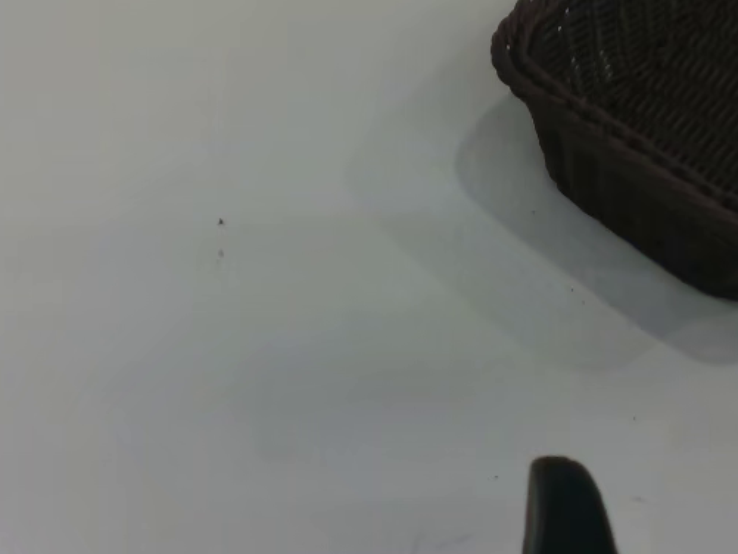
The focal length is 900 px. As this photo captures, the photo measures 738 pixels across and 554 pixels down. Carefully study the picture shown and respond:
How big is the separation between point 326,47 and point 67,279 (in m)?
0.21

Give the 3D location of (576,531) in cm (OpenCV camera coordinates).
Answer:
(2.3, 2.9, 10.1)

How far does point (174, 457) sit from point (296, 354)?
79 millimetres

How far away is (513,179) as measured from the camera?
51.3cm

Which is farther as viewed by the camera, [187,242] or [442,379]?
[187,242]

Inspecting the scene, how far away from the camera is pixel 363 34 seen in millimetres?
567

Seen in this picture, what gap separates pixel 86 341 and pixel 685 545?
311 millimetres

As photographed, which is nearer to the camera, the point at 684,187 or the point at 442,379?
the point at 684,187

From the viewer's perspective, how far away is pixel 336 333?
18.45 inches

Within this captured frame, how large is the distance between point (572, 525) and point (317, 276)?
388 mm

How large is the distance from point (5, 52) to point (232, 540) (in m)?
0.34

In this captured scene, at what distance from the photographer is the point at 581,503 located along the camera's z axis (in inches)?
4.24

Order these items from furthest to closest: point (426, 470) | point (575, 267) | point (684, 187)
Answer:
point (575, 267) > point (426, 470) > point (684, 187)

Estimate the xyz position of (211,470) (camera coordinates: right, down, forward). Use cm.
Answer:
(-7.6, 9.4, 43.5)

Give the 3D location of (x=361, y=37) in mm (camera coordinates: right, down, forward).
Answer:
(-4, -148, 566)

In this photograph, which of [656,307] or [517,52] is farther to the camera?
[656,307]

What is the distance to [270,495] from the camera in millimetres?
428

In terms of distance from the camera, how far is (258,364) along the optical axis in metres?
0.46

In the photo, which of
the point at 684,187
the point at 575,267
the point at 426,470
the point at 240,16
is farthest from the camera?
the point at 240,16

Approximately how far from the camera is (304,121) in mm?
536

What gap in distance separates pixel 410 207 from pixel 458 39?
0.13 m

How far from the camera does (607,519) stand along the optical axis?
0.42 meters

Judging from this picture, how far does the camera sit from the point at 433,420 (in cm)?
44.4
